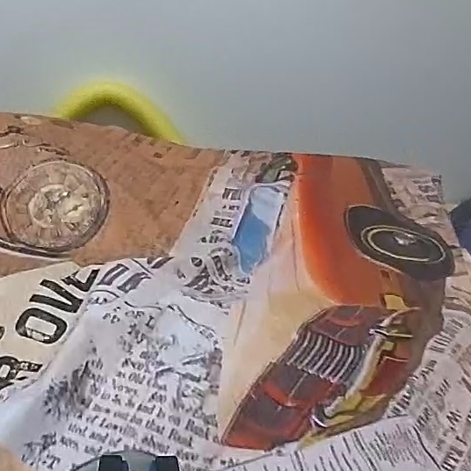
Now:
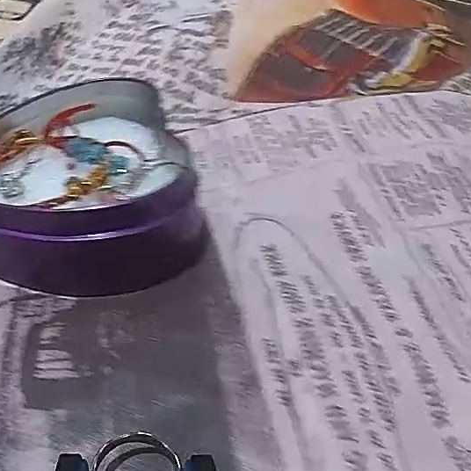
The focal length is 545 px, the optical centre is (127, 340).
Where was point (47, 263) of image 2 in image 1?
out of view
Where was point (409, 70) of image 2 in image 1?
[361, 388]
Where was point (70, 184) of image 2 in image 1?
out of view
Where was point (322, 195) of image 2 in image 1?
out of view
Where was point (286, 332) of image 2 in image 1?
out of view
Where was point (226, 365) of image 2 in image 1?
out of view
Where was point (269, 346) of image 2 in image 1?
out of view
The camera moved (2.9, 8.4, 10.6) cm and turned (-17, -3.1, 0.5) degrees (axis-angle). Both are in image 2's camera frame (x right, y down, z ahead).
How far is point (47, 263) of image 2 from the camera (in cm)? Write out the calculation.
Match in image 1: out of view, so can't triangulate
Estimated depth ≈ 17.4 cm
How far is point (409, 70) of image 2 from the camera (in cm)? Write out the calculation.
Match in image 1: (361, 388)
Lens distortion: too large to triangulate
Estimated depth ≈ 26.5 cm
